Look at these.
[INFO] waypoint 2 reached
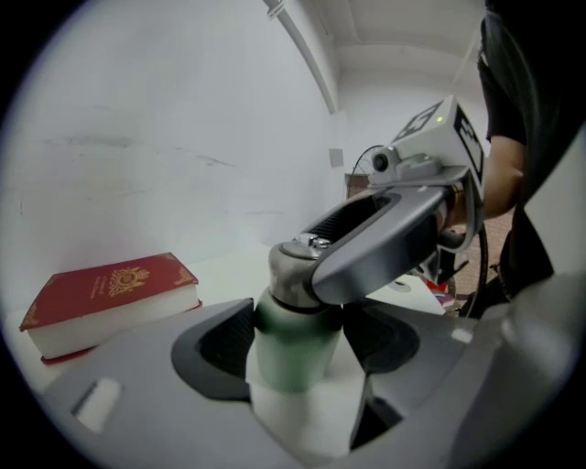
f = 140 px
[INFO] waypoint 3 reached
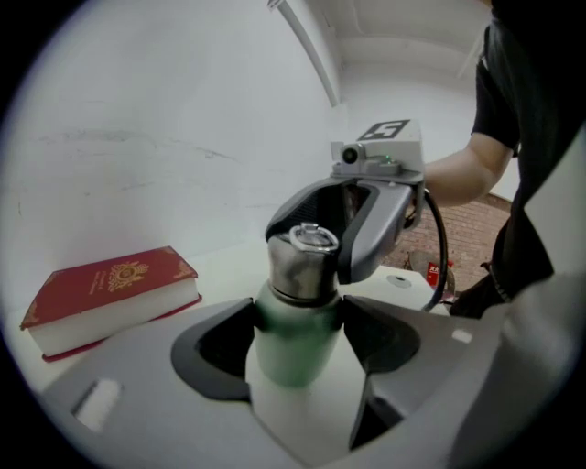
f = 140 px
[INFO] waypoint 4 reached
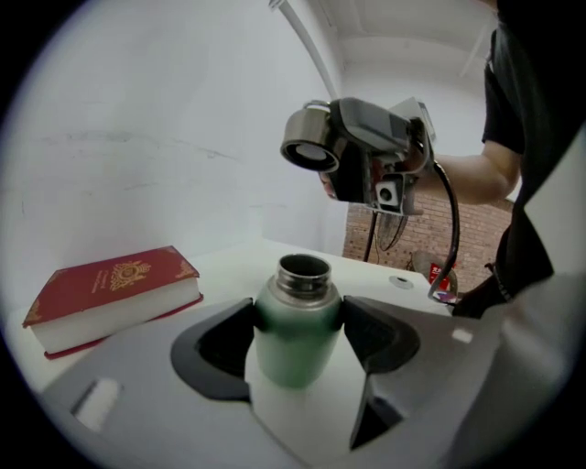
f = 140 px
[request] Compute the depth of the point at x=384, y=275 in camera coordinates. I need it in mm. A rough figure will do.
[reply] 318 mm
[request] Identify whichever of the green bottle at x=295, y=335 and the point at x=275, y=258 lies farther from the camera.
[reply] The point at x=275, y=258
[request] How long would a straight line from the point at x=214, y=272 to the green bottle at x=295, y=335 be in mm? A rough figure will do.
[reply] 269 mm
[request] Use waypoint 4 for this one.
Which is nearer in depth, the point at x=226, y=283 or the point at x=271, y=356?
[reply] The point at x=271, y=356
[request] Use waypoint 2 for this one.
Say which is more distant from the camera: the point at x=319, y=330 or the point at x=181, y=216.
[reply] The point at x=181, y=216
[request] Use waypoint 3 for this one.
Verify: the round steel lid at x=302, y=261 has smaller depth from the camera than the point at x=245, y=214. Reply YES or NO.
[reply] YES
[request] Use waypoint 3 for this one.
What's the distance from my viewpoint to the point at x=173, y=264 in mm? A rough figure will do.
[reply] 188 mm
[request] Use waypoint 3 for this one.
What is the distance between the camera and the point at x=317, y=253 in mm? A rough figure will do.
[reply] 84 mm
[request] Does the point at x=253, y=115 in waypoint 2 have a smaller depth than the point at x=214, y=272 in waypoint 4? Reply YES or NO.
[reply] NO
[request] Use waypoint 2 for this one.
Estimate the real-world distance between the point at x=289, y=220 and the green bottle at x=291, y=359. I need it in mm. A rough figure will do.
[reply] 715 mm
